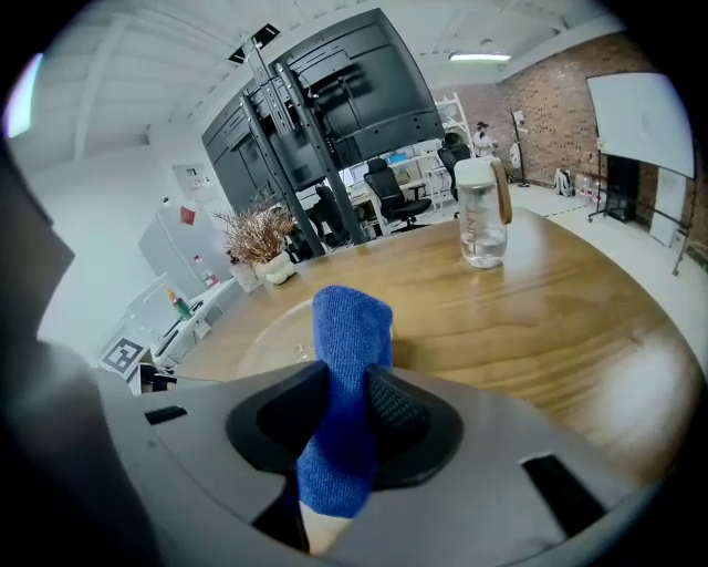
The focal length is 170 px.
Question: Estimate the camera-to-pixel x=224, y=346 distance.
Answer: 346 mm.

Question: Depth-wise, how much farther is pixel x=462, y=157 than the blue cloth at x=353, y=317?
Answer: 1324 mm.

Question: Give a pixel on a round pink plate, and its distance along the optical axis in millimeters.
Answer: I'd need a view that shows the round pink plate, and this one doesn't.

